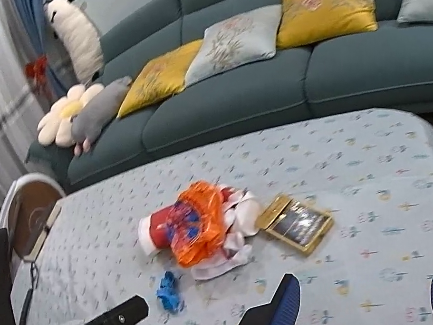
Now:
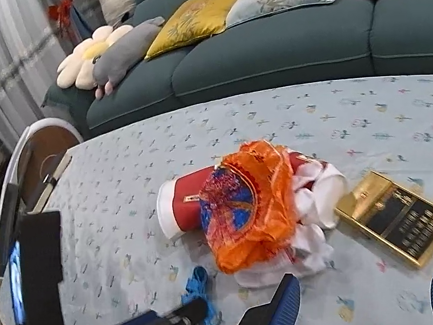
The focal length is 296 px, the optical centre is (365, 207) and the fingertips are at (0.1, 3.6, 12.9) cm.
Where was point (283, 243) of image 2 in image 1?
[217, 244]
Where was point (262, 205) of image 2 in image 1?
[205, 222]
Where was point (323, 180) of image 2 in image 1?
[243, 202]
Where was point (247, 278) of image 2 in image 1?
[199, 273]
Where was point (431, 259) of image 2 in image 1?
[317, 248]
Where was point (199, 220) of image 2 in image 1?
[168, 239]
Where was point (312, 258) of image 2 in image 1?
[238, 254]
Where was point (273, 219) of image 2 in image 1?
[210, 229]
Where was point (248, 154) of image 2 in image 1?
[194, 190]
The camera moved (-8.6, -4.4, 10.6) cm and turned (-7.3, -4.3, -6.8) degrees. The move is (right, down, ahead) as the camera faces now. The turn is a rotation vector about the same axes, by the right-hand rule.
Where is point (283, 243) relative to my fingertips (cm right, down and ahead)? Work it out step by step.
Same point in image 1: (217, 244)
Lens distortion: large, but it mostly cancels out here
Corrected for the turn = (217, 244) rotated by (7.3, 4.3, 6.8) degrees = (243, 190)
Shift in y = 190 - 243 = -53 px
Pixels from centre = 190 - 207 = -17 px
Depth = (focal length * move down - pixels from centre * move ahead) / shift = (296 * (-4.4) - (-17) * 10.6) / (-53) = (-1302.4 - (-180.2)) / (-53) = -1122.2 / (-53) = 21.2 cm
Right of the camera ≈ -6.0 cm
Down from the camera ≈ 2.6 cm
Offset = (right, down, depth) - fingertips = (-6.0, 2.6, 21.2) - (0.1, 3.6, 12.9) = (-6.1, -1.0, 8.3) cm
Would the fingertips close on that exact spot? no
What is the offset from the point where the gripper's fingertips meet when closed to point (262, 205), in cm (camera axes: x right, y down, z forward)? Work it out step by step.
Same point in image 1: (205, 222)
Lens distortion: large, but it mostly cancels out here
Corrected for the turn = (205, 222) rotated by (7.3, 4.3, 6.8) degrees = (233, 167)
Shift in y = 167 - 205 = -38 px
Pixels from centre = 167 - 207 = -40 px
Depth = (focal length * move down - pixels from centre * move ahead) / shift = (296 * (-4.4) - (-40) * 10.6) / (-38) = (-1302.4 - (-424)) / (-38) = -878.4 / (-38) = 23.1 cm
Right of the camera ≈ -8.3 cm
Down from the camera ≈ -0.2 cm
Offset = (right, down, depth) - fingertips = (-8.3, -0.2, 23.1) - (0.1, 3.6, 12.9) = (-8.4, -3.8, 10.2) cm
Would the fingertips close on that exact spot? no
